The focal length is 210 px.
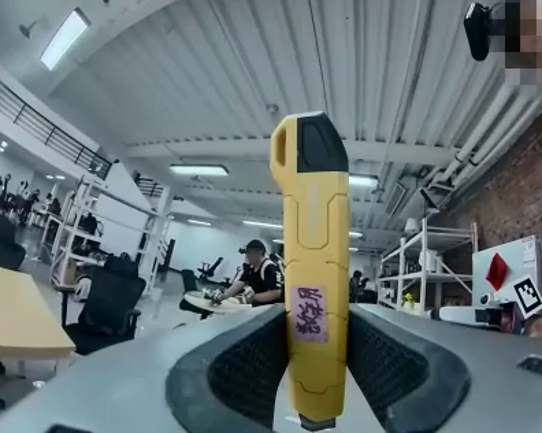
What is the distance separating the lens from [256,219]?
218.41 inches

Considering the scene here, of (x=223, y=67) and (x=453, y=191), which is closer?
(x=223, y=67)

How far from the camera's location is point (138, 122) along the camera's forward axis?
305.3 cm

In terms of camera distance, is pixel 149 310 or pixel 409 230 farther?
pixel 149 310

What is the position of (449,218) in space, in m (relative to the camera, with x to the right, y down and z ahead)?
(2.555, 0.067, 2.324)

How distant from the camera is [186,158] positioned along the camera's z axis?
377.9 cm

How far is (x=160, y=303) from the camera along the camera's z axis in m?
4.305

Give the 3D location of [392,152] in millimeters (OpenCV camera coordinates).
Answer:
(1423, -761, 2124)

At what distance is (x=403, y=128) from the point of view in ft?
6.112

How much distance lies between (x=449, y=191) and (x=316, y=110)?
199.6 cm

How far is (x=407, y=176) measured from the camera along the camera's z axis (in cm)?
265.5

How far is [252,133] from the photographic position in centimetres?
272.2

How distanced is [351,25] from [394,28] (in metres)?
0.325

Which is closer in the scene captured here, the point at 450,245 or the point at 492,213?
the point at 492,213

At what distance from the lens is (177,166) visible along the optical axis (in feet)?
11.615

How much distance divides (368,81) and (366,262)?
517.6 centimetres

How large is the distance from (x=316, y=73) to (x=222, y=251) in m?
5.476

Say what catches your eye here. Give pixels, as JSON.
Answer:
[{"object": "knife", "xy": [311, 254]}]
